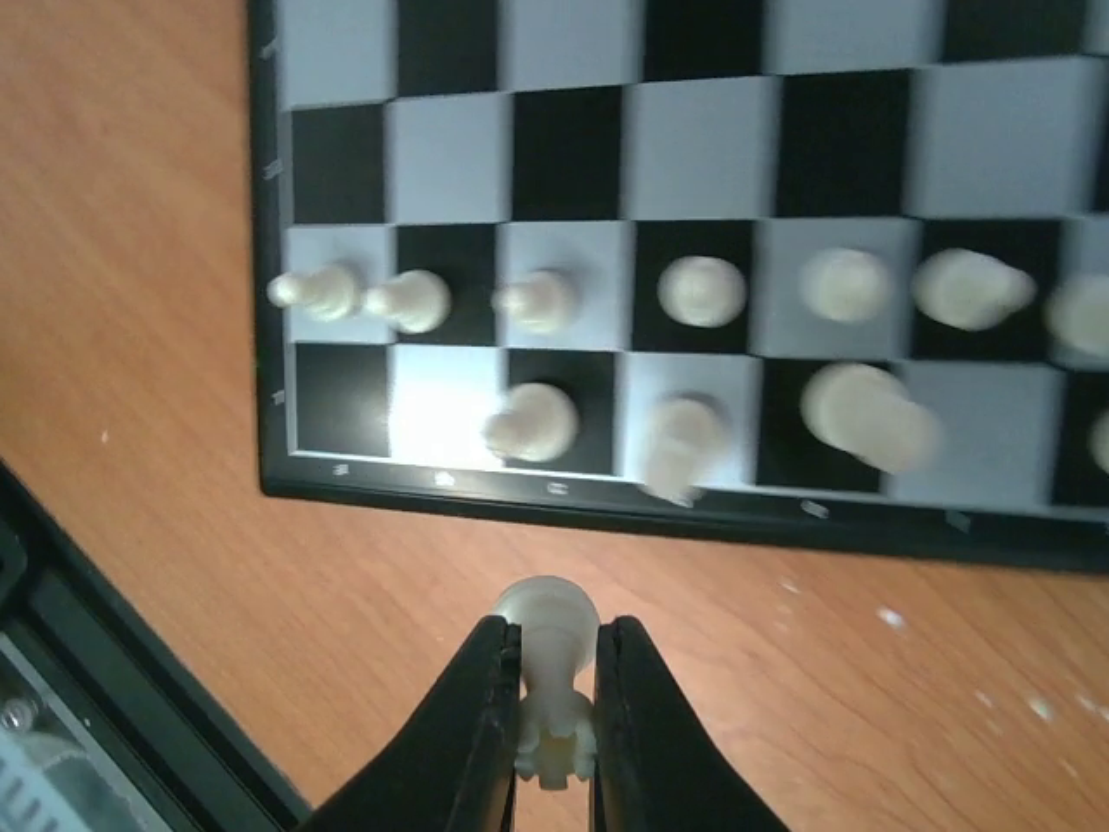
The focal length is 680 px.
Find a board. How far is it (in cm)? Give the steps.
Pixel: (479, 143)
Edge pixels: (255, 285), (1063, 285)
Size in the image = 1063 - 255 = 808 px
True size: about 20.0 cm
Distance = focal length * true size / size in the image = 680 * 20.0 / 808 = 16.8 cm
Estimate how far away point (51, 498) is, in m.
0.24
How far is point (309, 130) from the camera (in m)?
0.18
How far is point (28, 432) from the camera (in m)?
0.24
